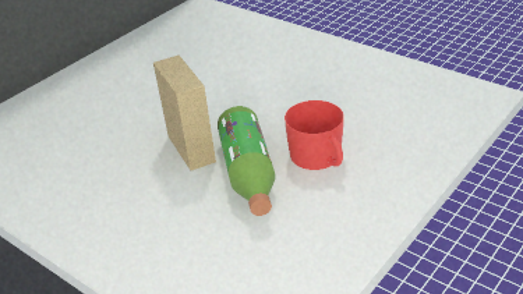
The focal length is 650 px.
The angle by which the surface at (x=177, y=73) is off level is 0°.
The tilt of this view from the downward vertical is 53°.
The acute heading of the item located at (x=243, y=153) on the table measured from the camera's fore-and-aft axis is 7°.
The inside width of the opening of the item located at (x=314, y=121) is 9 cm.
